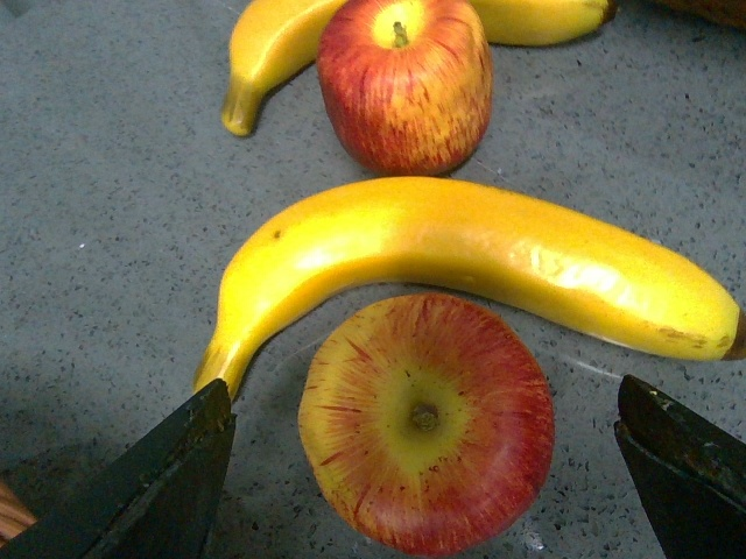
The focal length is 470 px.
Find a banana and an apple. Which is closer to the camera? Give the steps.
Banana: at (521, 250), depth: about 15.6 cm
Apple: at (426, 416), depth: about 11.4 cm
Comparison: 11.4 < 15.6
Answer: apple
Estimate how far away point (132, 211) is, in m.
0.237
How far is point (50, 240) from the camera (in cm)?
23.7
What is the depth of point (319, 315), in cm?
19.7
